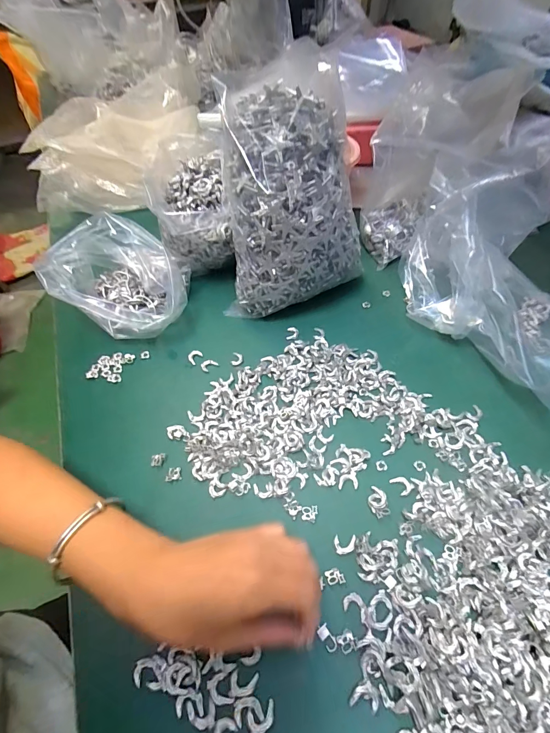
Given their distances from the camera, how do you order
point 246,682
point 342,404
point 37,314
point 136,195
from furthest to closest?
1. point 37,314
2. point 136,195
3. point 342,404
4. point 246,682

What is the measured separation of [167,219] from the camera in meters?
0.44

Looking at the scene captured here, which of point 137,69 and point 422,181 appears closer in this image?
point 422,181

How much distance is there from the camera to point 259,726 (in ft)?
0.76

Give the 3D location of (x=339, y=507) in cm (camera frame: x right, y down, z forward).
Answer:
(5.7, 12.6, 32.0)

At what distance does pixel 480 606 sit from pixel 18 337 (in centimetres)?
172.9

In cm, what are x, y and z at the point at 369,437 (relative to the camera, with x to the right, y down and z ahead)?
(9.4, 7.1, 35.7)

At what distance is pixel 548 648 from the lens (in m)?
0.24

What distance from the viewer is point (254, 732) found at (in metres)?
0.23

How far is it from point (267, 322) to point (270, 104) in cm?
22.7

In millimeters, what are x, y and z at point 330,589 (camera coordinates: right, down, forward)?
(43, 173, 279)

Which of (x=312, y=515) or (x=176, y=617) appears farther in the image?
(x=312, y=515)

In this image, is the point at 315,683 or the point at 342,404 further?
the point at 342,404

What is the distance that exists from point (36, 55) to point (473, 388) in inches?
53.16

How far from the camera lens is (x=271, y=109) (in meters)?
0.34

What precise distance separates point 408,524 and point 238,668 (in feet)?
0.55

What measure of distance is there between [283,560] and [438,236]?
42.4 cm

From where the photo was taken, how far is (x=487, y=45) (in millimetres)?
607

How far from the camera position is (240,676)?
248 mm

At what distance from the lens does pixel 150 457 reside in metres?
0.35

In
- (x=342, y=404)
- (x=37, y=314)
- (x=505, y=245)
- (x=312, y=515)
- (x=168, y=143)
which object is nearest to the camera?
(x=312, y=515)

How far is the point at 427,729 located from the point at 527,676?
0.07 metres

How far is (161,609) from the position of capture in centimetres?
21.2
